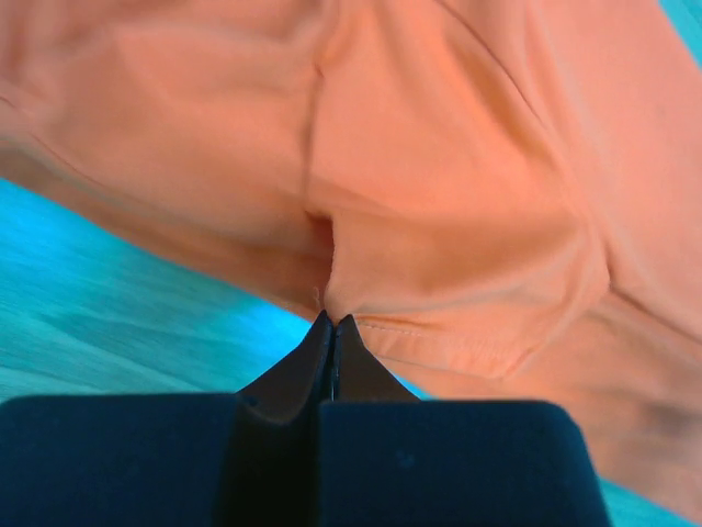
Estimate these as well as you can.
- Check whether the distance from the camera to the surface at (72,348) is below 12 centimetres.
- nope
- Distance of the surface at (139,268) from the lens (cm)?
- Roughly 16.3 centimetres.
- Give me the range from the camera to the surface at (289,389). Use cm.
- Roughly 8.2 centimetres from the viewpoint.
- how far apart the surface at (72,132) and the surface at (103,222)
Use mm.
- I get 32 millimetres.
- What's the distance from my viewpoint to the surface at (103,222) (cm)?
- It's about 15.5 centimetres away.
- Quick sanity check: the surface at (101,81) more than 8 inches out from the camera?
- nope
